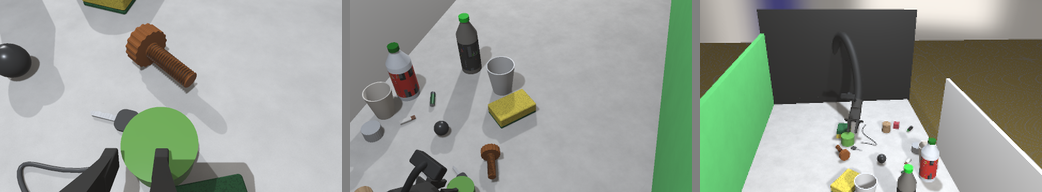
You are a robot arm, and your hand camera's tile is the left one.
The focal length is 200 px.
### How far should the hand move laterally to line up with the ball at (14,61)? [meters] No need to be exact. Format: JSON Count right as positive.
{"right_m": -0.15}

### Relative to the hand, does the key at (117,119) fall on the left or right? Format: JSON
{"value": "left"}

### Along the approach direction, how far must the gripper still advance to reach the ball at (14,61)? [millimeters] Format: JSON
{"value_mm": 99}

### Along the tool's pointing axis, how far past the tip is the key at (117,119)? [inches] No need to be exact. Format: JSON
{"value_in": 3}

